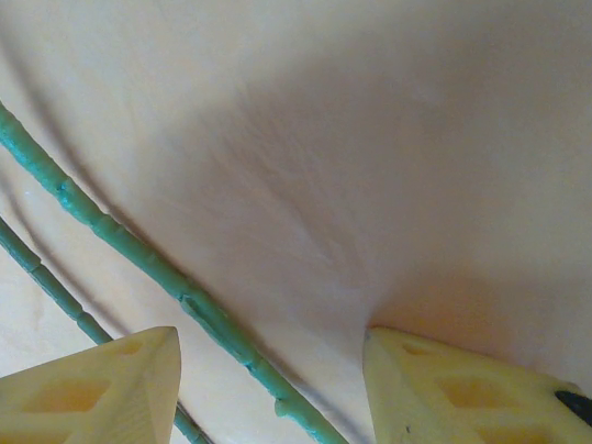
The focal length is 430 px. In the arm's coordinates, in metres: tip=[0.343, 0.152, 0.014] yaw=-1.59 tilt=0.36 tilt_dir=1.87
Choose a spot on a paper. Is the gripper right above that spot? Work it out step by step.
Paper: at (358, 81)
Going straight down, the gripper lands at: (286, 315)
Offset right in the picture ≈ 0.010 m
Offset up in the picture ≈ 0.057 m
Picture right, in the arm's axes = (cos(yaw), sin(yaw)) = (cos(-1.59), sin(-1.59)) = (-0.019, -1.000)
Picture up, in the arm's axes = (-sin(yaw), cos(yaw)) = (1.000, -0.019)
Move = offset right × picture right + offset up × picture up = 0.010 × (-0.019, -1.000) + 0.057 × (1.000, -0.019) = (0.057, -0.011) m
Target = tip + move = (0.343, 0.152) + (0.057, -0.011) = (0.400, 0.141) m
Distance to move = √(0.057² + (-0.011)²) = 0.058 m
Lined up (within 0.02 m)? 0.058 ≥ 0.02, so no
